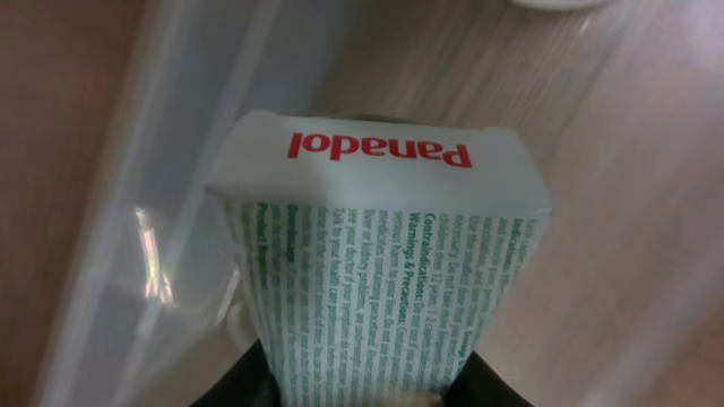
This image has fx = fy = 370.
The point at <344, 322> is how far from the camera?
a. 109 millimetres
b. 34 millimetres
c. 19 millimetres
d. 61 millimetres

d. 61 millimetres

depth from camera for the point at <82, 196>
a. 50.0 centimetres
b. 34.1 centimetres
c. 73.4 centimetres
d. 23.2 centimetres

d. 23.2 centimetres

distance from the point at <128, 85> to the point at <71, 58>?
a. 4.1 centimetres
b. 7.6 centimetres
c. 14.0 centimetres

a. 4.1 centimetres

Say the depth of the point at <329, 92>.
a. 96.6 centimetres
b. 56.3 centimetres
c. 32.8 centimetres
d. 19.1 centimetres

d. 19.1 centimetres

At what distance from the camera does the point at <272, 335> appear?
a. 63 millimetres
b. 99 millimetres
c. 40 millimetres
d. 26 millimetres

a. 63 millimetres

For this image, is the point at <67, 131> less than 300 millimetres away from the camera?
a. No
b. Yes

b. Yes

